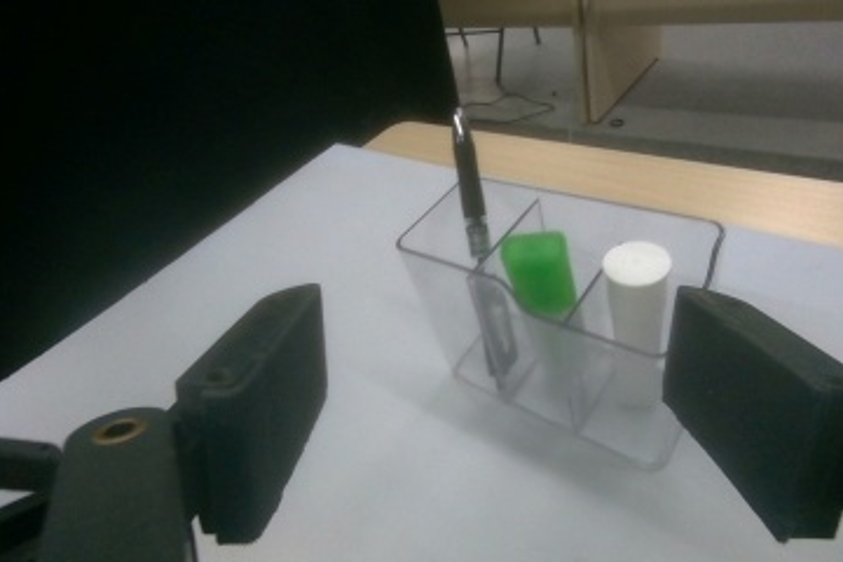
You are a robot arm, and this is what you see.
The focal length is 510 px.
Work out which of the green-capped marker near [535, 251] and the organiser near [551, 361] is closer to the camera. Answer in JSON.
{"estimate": "green-capped marker"}
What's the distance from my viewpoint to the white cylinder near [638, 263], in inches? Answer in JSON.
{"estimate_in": 8.2}
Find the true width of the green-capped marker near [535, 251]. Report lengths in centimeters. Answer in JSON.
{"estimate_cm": 2.3}
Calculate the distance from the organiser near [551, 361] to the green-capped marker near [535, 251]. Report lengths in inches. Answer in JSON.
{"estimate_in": 2.4}
